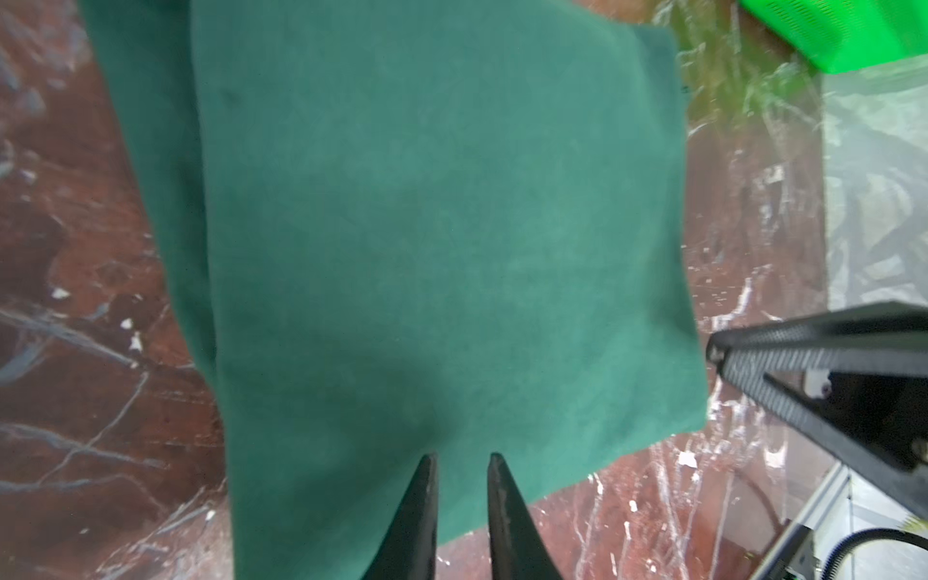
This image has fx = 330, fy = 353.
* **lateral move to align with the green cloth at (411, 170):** Left by 0.6 inches
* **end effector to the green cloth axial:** 2.0 inches
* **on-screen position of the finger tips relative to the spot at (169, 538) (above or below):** Above
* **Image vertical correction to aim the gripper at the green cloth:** Up
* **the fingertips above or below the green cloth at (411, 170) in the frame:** Below
